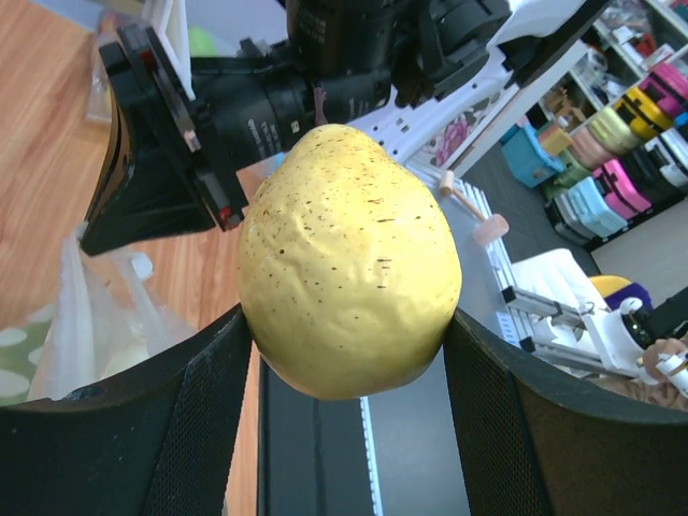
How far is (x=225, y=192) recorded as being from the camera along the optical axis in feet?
0.767

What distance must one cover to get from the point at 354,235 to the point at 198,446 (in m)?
0.062

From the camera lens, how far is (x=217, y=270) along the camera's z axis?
0.477m

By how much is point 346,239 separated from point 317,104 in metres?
0.141

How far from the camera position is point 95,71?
0.493m

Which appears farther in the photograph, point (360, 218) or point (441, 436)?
point (441, 436)

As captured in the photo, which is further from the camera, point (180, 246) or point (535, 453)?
point (180, 246)

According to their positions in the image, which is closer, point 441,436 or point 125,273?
point 125,273

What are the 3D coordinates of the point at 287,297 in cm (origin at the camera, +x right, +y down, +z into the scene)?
(-1.7, 1.0, 11.2)

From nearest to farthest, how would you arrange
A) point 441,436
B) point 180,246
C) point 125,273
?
point 125,273, point 180,246, point 441,436

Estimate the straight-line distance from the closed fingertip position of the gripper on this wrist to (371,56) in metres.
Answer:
0.130

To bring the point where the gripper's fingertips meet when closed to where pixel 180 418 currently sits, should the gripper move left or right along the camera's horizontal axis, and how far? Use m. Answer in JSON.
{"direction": "left", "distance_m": 0.033}

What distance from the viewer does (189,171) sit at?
222mm

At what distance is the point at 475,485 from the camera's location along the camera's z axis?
0.107 m

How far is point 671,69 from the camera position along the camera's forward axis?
3.172 meters

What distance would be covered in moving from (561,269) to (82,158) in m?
1.390

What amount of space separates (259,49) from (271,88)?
0.93 inches

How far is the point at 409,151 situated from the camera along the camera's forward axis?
0.465 meters

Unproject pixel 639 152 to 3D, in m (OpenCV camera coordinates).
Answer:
(2.298, -0.871, 3.310)

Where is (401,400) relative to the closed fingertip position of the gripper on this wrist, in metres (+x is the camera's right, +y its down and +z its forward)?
(0.065, 0.158, 0.387)

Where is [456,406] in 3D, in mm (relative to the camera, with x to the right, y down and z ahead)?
(32, 44, 125)

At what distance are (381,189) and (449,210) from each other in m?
0.791

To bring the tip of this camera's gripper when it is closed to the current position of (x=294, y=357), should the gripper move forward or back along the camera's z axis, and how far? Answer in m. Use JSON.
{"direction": "back", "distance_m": 0.033}

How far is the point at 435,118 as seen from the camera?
0.451 meters

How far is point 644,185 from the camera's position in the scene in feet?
10.526

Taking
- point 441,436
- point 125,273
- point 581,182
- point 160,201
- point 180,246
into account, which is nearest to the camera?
point 160,201

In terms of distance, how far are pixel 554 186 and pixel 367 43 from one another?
4049 mm
